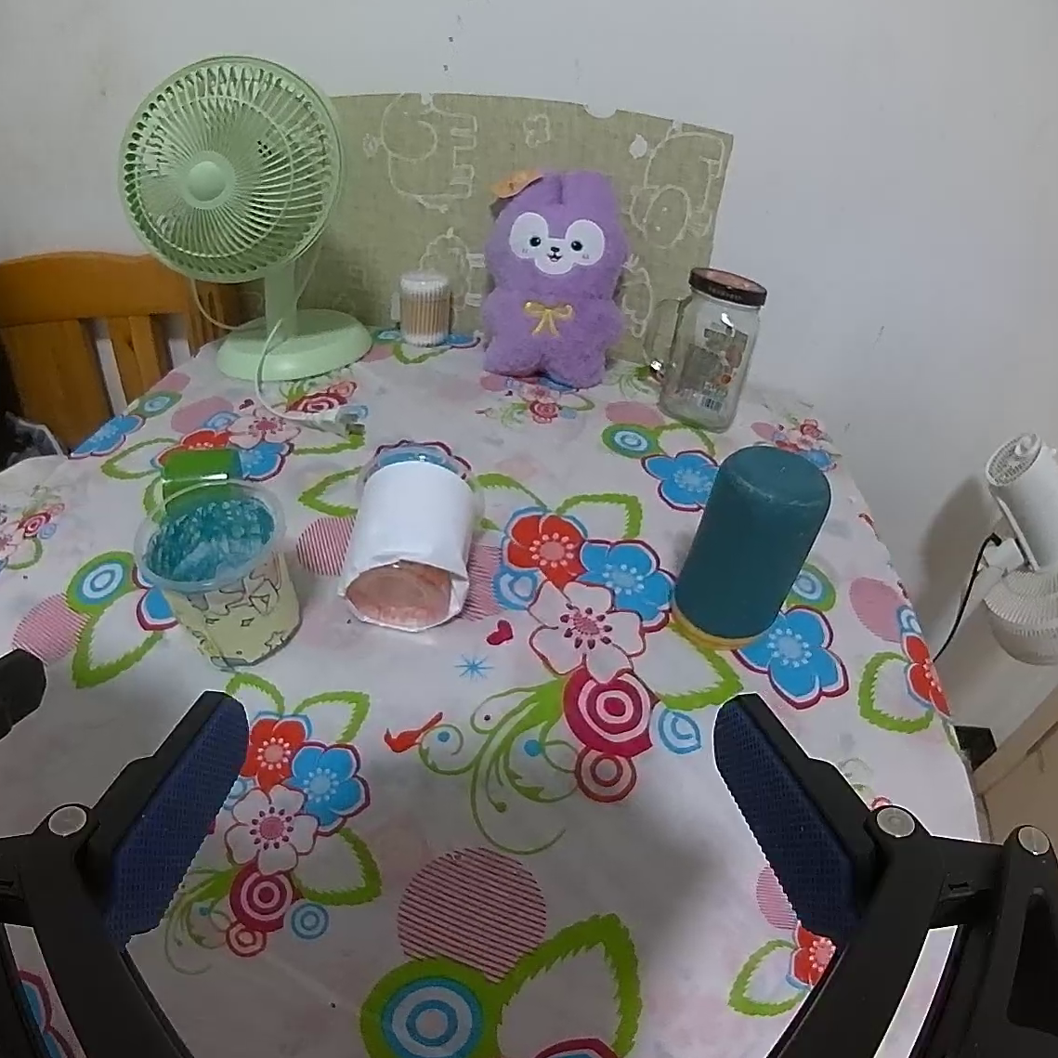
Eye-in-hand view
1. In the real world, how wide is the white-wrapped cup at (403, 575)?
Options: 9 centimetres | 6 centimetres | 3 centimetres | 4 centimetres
6 centimetres
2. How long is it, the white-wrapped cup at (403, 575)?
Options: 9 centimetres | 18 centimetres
9 centimetres
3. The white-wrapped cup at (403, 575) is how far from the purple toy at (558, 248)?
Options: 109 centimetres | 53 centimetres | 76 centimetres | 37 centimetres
37 centimetres
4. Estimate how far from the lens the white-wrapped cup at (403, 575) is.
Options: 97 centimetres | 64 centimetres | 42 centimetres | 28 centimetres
28 centimetres
